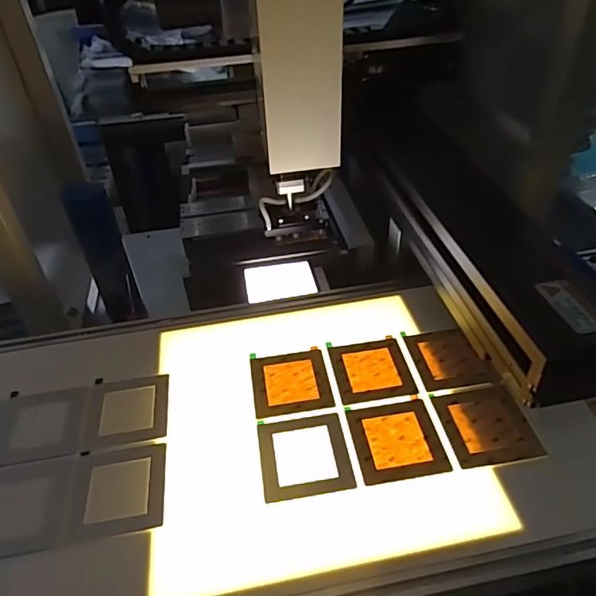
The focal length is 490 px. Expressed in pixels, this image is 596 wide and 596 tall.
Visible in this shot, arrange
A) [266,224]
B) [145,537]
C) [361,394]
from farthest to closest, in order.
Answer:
[266,224]
[361,394]
[145,537]

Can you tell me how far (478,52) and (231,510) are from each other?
0.862 meters

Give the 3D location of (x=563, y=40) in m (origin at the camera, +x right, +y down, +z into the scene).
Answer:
(0.315, -0.307, 0.579)

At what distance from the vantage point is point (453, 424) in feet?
1.517

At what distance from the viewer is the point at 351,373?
20.41 inches

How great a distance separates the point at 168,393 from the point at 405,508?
0.258 metres

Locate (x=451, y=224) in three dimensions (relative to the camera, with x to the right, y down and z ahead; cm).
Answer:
(14.7, -7.0, 46.7)

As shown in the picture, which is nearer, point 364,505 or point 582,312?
point 582,312

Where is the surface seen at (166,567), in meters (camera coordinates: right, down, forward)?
(-0.103, 0.211, 0.380)

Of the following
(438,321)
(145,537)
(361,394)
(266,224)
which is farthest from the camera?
(266,224)

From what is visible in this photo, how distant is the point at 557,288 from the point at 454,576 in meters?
0.252

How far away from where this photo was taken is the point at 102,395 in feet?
1.670

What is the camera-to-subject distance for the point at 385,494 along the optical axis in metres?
0.415

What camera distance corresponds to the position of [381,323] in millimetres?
577

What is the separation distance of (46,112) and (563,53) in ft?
2.584

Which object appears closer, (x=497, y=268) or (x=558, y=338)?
(x=558, y=338)

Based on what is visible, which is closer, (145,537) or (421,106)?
(145,537)

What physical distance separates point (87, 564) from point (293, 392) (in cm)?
23.0

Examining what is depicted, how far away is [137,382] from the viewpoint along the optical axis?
1.704 ft

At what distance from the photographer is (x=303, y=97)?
60.1cm

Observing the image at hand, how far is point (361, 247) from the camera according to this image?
73.2 cm

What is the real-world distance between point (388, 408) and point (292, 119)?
1.222 feet

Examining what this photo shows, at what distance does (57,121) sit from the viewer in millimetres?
850
